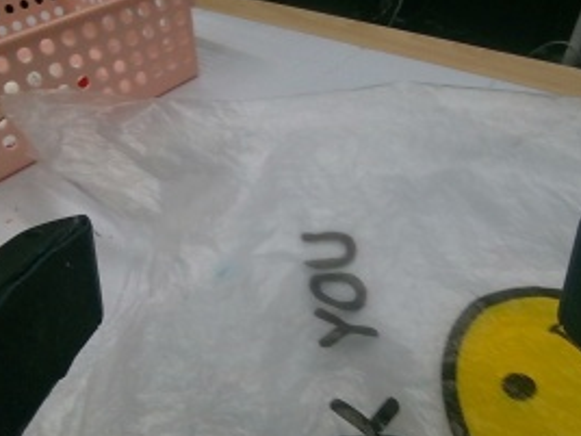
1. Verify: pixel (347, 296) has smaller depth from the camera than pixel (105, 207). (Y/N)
Y.
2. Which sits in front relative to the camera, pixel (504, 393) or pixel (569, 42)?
pixel (504, 393)
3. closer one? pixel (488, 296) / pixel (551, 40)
pixel (488, 296)
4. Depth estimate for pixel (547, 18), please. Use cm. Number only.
146.9
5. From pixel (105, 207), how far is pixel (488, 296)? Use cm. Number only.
21.3
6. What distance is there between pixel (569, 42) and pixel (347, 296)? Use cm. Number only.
156.4
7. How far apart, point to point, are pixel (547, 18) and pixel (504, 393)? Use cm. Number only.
163.4
